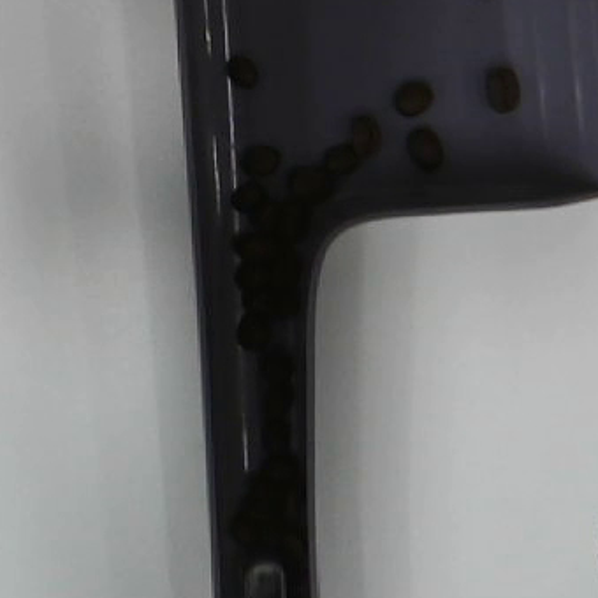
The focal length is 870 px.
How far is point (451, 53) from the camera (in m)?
0.216
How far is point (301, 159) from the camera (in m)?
0.222
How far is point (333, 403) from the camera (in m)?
0.249
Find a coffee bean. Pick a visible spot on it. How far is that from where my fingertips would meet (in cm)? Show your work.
Where the fingertips would meet: pixel (293, 504), depth ≈ 12.1 cm
Coffee bean: pixel (422, 145), depth ≈ 22.3 cm
Ahead = object depth - fingertip depth = 22.3 - 12.1 = 10.2 cm
Right of the fingertips ≈ 3.3 cm
Down from the fingertips ≈ -6.5 cm
Straight-line distance = sqrt(ahead^2 + right^2 + down^2) = sqrt(10.2^2 + 3.3^2 + (-6.5)^2) = 12.5 cm
